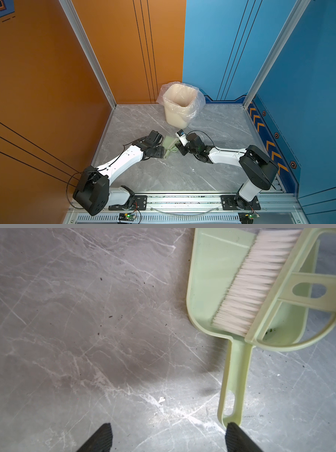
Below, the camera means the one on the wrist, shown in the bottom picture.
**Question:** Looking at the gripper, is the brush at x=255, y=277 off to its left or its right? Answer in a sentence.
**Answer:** Relative to the end effector, the brush at x=255, y=277 falls on the right.

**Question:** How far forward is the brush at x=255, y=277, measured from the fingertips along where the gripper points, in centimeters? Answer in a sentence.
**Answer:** Counting only the direction the gripper points, the brush at x=255, y=277 is ahead of the jaw tips by 10.4 cm.

